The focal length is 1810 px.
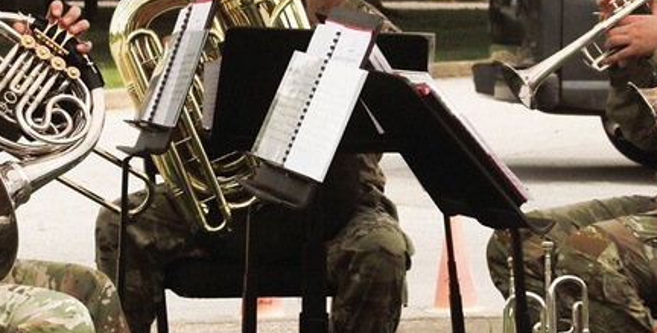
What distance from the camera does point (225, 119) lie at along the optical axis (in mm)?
4320

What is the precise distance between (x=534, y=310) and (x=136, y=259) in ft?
4.67

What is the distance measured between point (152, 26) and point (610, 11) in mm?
1413

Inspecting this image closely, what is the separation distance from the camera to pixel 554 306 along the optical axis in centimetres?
459

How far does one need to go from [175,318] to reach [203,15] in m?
2.93

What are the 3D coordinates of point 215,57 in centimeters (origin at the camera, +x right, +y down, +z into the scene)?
(-31, -30, 502)

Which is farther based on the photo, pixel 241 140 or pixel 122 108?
pixel 122 108

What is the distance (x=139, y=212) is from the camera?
5.52 m

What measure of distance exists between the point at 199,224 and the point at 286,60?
3.86ft

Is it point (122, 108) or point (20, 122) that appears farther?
point (122, 108)

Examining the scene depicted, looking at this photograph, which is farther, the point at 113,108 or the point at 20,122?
the point at 113,108

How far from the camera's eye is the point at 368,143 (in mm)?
4296

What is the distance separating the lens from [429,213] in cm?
958

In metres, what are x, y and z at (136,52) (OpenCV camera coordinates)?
(-0.55, -0.33, 5.19)

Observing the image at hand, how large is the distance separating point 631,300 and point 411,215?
4820mm

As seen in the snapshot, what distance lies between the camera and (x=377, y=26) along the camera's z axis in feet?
12.3

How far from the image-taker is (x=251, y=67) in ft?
14.0

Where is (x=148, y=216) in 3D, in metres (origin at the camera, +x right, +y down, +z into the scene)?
(-0.55, 0.15, 5.58)

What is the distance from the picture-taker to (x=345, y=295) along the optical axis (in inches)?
212

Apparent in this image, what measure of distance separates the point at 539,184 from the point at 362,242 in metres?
5.36

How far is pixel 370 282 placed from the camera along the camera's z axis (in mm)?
5353

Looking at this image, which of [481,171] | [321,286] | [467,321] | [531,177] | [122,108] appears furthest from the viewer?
[122,108]

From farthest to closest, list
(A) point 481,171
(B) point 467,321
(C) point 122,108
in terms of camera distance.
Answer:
(C) point 122,108 → (B) point 467,321 → (A) point 481,171
